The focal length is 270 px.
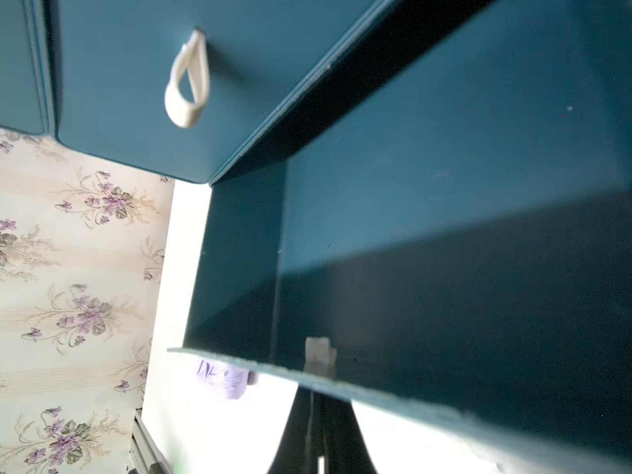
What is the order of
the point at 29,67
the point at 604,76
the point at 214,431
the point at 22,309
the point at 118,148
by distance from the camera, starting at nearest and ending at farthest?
the point at 604,76 < the point at 29,67 < the point at 118,148 < the point at 214,431 < the point at 22,309

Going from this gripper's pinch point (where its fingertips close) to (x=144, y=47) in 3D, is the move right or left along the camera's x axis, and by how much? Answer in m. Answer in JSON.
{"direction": "left", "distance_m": 0.057}

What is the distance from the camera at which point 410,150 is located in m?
0.112

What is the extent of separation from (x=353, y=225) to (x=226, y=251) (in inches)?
3.09

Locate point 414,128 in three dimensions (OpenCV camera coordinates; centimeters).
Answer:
(4.1, -4.3, 11.2)

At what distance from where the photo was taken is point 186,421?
1.105 ft

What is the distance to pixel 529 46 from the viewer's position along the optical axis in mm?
86

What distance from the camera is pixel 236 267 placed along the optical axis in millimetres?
162

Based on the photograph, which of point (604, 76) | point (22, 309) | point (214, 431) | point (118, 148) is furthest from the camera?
point (22, 309)

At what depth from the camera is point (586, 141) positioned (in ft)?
0.242

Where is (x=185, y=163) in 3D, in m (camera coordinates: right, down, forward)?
(-0.073, -0.038, 0.147)

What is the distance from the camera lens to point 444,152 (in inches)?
4.00

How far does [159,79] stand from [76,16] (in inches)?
0.98

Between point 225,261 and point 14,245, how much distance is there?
598 millimetres

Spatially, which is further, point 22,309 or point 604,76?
point 22,309

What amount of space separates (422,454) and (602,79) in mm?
140

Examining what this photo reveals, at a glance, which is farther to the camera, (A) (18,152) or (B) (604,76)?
(A) (18,152)

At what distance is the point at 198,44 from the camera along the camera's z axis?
0.081 metres

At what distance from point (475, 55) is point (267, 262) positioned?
14.1cm

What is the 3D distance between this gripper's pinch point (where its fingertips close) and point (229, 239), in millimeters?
96

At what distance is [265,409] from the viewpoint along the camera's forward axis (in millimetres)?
212

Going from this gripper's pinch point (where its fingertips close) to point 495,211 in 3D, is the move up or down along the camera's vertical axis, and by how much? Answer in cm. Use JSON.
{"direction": "up", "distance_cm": 5.8}

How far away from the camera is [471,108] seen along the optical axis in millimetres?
97

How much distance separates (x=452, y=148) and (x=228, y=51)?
8.6 cm

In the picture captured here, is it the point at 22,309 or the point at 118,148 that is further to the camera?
the point at 22,309

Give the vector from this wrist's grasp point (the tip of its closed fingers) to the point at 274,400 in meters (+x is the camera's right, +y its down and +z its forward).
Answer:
(-0.032, 0.067, 0.108)

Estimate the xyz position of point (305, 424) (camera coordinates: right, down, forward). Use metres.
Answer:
(-0.003, 0.045, 0.069)
